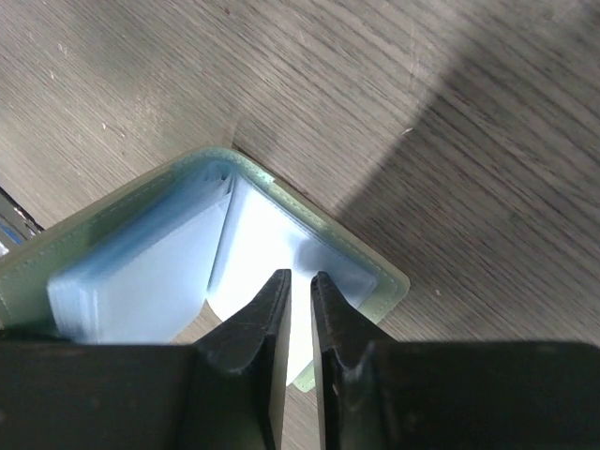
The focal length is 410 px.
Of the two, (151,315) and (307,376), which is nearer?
(151,315)

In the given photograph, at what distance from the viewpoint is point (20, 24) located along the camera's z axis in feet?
0.593

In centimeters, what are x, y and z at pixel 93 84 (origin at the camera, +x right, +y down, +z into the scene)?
(-8.7, -5.9, 17.3)

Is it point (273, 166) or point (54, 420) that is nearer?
point (54, 420)

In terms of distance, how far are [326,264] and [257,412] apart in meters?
0.081

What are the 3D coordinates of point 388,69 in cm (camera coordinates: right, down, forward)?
(2.1, -3.7, 9.7)

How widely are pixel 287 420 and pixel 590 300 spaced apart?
7.83 inches

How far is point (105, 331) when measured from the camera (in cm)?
11.7

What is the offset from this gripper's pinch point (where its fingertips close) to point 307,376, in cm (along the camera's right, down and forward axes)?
(0.4, 5.5, 4.9)

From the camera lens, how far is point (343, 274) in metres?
0.141

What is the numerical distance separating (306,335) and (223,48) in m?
0.118

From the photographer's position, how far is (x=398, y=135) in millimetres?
105

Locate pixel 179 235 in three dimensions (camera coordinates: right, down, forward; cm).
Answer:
(-3.7, 0.3, 12.7)

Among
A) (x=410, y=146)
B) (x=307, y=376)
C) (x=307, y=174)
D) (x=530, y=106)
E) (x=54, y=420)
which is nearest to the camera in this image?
(x=54, y=420)

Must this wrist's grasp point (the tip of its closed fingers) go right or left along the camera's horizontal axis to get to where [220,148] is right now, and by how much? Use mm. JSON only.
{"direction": "left", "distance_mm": 28}

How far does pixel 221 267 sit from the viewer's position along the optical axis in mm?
179

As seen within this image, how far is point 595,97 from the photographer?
0.252 ft

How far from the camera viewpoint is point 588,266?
0.095m

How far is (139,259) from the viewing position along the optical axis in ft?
0.375

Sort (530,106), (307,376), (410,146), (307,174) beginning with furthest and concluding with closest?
(307,376), (307,174), (410,146), (530,106)

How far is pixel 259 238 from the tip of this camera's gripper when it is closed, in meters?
0.022

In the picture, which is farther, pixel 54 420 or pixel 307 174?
pixel 307 174

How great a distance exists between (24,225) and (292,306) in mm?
292

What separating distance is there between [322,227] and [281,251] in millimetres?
24

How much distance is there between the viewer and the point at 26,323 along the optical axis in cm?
10.7

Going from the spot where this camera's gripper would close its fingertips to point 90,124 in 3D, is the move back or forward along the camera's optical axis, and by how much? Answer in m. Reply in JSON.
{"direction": "forward", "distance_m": 0.043}

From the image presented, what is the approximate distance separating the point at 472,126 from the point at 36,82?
0.678 ft
